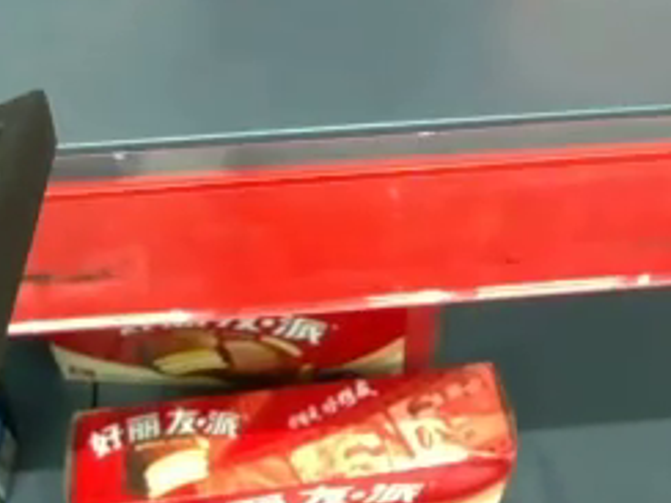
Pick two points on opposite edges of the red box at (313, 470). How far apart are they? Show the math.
Real span: about 23.5 cm
Edge pixels: (69, 501), (516, 445)
Span in pixels = sqrt((516 - 69)^2 + (501 - 445)^2) = 450 px
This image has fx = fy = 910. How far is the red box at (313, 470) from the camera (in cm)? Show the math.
Distance = focal length * real span / span in pixels = 910 * 23.5 / 450 = 47.5 cm
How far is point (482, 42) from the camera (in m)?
0.248
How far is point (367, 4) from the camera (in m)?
0.261
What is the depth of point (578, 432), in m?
0.586
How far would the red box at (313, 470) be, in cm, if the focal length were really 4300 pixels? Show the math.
Distance = focal length * real span / span in pixels = 4300 * 23.5 / 450 = 224.6 cm
